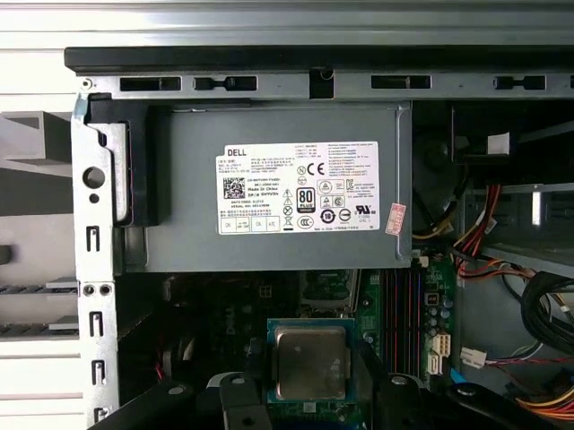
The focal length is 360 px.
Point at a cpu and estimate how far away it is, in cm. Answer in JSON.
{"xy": [310, 360], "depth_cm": 15.1}
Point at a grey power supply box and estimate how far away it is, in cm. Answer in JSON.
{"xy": [270, 179], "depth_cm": 16.9}
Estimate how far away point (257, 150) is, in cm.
16.8
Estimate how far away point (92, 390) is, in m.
0.157
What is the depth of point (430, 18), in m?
0.322
